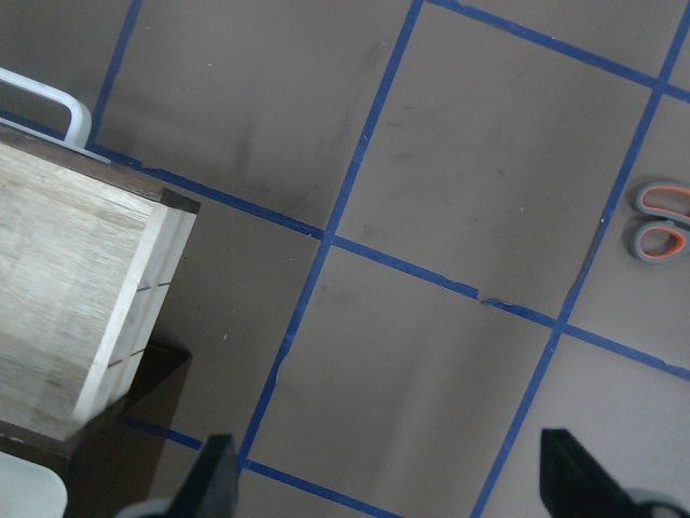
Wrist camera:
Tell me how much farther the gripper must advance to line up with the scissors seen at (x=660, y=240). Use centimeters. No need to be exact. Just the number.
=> 32
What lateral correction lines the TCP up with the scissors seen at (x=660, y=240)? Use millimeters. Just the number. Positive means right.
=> 282
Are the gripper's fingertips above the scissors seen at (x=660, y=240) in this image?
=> no
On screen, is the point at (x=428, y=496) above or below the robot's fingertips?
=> below
